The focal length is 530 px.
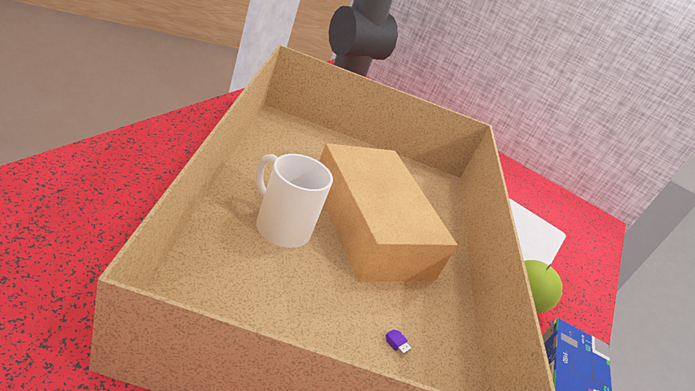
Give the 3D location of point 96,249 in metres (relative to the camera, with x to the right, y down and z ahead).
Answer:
(-0.279, 0.060, 0.583)

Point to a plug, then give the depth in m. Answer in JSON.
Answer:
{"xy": [397, 341], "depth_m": 0.604}

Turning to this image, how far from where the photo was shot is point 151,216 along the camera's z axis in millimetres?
478

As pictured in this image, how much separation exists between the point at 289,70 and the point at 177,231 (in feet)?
1.374

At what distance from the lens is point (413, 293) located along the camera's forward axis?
0.693m

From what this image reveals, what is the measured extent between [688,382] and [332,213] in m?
2.271

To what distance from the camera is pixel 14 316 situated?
0.490 metres

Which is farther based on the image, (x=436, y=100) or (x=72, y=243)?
(x=436, y=100)

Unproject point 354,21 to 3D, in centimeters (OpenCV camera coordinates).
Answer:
(1.4, -32.9, 99.3)

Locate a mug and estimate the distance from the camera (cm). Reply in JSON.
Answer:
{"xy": [290, 202], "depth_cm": 63.9}

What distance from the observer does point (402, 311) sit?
66.0 centimetres

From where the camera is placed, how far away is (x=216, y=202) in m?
0.705

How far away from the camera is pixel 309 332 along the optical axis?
0.585 metres

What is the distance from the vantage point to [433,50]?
1157mm

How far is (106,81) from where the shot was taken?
2.606 m

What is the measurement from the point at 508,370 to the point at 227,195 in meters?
0.418

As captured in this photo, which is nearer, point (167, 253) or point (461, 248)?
point (167, 253)

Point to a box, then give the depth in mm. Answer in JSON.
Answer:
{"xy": [383, 216], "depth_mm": 686}

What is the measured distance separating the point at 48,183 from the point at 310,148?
40.2cm

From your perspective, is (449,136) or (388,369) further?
(449,136)
